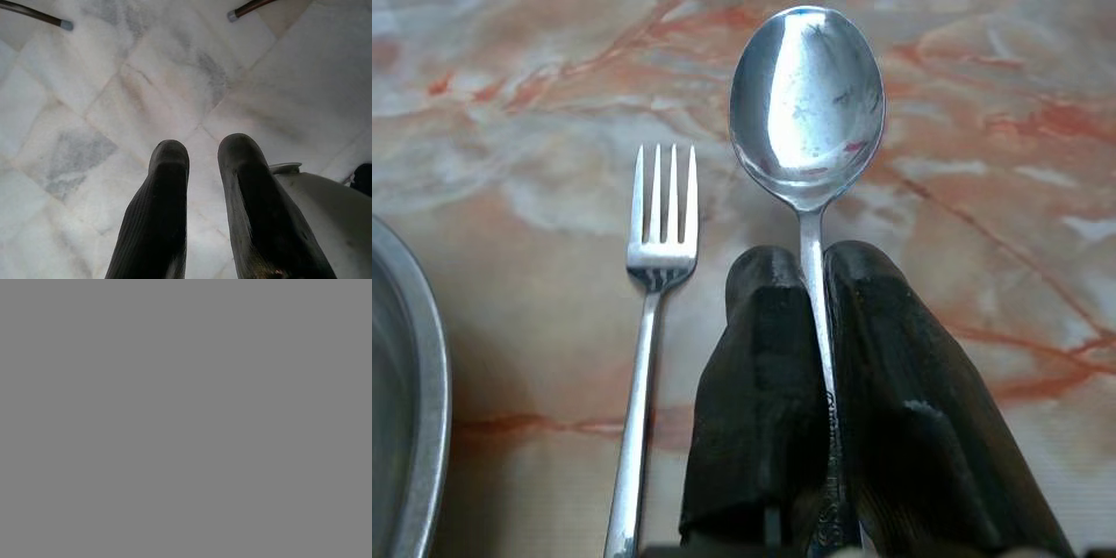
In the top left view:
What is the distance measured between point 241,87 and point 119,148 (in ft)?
1.234

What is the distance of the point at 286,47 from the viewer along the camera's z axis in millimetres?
618

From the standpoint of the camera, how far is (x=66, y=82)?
68.4 cm

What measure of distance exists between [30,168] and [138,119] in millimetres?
373

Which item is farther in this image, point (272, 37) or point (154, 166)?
point (272, 37)

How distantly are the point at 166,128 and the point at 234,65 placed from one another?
0.249m

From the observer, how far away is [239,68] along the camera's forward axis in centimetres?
62.6

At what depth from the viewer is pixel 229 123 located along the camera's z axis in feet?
2.094

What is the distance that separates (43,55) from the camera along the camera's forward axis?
27.10 inches

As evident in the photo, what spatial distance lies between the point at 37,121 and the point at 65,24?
29.3 cm

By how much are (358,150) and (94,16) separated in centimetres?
78.8

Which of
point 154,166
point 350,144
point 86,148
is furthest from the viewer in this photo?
point 86,148

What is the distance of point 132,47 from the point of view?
653 millimetres

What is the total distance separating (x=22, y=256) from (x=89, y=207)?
28.4cm

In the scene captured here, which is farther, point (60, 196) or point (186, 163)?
point (60, 196)

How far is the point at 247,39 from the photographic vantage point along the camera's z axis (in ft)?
2.050

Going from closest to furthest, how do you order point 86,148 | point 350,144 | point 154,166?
point 154,166, point 350,144, point 86,148

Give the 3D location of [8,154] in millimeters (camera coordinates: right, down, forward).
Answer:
(-548, 49, 722)

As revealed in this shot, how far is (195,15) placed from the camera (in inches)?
24.86

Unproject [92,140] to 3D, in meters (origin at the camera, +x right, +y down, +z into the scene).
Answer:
(-0.274, 0.004, 0.686)

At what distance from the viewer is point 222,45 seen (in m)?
0.629

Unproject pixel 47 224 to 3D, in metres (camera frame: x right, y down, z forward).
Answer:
(-0.428, 0.263, 0.723)
